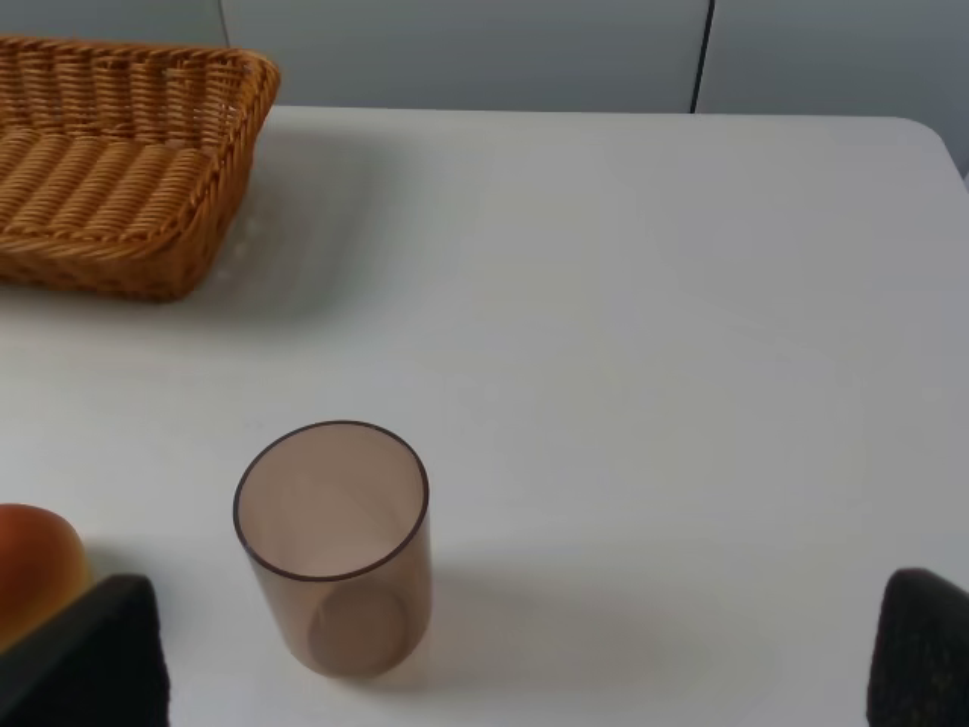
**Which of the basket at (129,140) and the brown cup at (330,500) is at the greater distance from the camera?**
The basket.

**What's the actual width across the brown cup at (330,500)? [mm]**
Around 63 mm.

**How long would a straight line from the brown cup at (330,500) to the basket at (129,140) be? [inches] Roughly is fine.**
Around 14 in.

